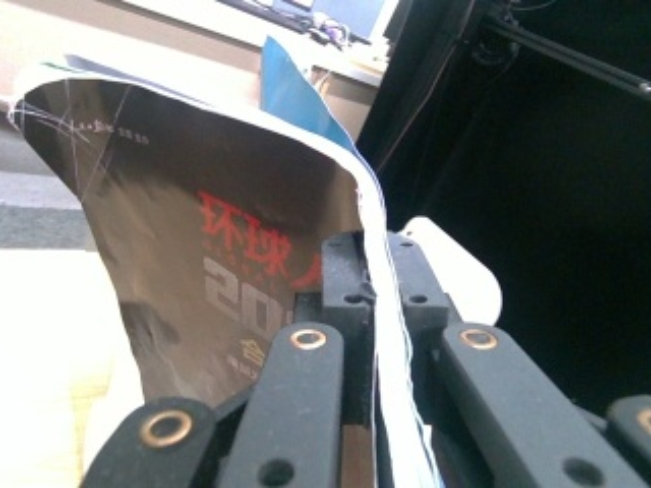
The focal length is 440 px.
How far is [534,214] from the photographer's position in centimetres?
143.2

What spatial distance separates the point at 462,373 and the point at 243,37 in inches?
63.12

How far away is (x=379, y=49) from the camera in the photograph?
214.7 centimetres

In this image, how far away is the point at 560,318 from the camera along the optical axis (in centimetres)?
134.2

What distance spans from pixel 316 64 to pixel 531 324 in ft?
3.94

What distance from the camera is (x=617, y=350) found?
1.20 m

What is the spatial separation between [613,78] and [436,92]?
54.2cm

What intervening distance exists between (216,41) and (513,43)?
1.01 m

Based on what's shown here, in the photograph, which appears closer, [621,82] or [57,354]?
[57,354]

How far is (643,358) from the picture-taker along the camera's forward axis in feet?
3.77

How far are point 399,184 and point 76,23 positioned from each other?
1193mm

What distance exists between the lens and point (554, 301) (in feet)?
4.46

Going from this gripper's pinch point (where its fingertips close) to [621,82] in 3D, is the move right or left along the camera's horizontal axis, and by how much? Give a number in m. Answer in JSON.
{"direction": "right", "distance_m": 0.788}

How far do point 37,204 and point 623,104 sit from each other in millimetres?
1805

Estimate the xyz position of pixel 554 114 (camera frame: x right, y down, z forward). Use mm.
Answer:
(724, -410, 1397)

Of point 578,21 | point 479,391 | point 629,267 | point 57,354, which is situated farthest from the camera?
point 578,21

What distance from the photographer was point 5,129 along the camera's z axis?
1707 millimetres

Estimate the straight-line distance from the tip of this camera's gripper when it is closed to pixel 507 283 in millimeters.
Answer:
1526

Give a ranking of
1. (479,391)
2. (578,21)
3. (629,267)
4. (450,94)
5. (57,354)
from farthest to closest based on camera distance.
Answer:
(450,94) → (578,21) → (629,267) → (57,354) → (479,391)

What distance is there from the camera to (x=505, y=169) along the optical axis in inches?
60.47

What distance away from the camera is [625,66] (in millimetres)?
1216

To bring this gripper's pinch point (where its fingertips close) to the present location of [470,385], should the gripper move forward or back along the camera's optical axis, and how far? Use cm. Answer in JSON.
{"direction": "back", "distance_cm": 5.1}

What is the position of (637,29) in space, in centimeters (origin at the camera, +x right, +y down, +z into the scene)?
(85.9, -59.1, 121.1)

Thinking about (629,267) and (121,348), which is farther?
(629,267)

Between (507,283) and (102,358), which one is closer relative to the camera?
(102,358)

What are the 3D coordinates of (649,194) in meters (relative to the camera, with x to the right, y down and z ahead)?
(0.849, -0.131, 1.153)

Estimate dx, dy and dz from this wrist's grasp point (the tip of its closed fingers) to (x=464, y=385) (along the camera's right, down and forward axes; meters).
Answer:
(0.011, 0.013, -0.050)
